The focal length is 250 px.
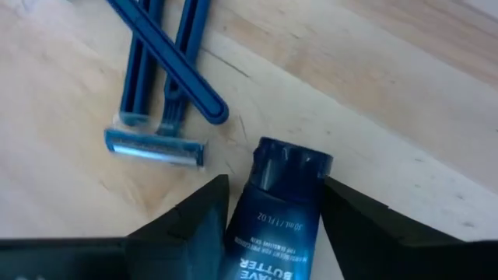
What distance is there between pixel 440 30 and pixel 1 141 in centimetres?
20.6

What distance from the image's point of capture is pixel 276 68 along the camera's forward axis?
0.114 metres

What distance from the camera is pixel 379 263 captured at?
6.4 centimetres

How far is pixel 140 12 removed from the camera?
3.97 inches

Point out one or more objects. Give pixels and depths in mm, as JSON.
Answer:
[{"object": "dark blue tube", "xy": [274, 210], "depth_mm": 85}]

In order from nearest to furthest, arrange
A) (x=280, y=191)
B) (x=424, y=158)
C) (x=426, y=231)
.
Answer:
(x=426, y=231) < (x=280, y=191) < (x=424, y=158)

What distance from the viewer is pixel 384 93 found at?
11.2cm

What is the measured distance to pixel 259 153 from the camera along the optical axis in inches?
3.66

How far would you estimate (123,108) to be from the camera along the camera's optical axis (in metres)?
0.106

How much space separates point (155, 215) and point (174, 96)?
51 mm

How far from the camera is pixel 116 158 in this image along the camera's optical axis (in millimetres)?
109

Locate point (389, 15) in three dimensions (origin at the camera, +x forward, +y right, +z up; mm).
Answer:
(117, 65, 59)

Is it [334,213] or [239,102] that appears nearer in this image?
[334,213]

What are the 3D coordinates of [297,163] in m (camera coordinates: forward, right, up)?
(0.088, 0.016, -0.007)

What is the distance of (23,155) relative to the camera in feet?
0.362

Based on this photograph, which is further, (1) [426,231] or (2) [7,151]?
(2) [7,151]

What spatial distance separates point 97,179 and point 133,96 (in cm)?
3.9

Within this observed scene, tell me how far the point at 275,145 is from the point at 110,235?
0.261ft
